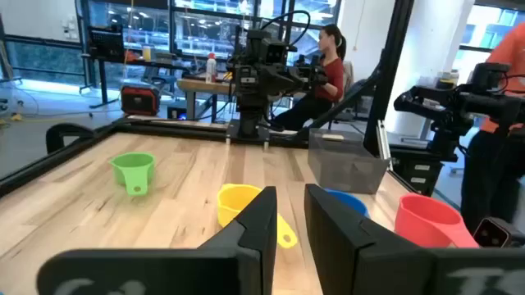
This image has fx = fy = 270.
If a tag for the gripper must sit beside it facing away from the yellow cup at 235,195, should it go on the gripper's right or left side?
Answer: Right
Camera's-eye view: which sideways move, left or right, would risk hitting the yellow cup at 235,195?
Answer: Left
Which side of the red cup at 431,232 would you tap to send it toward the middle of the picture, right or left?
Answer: Right
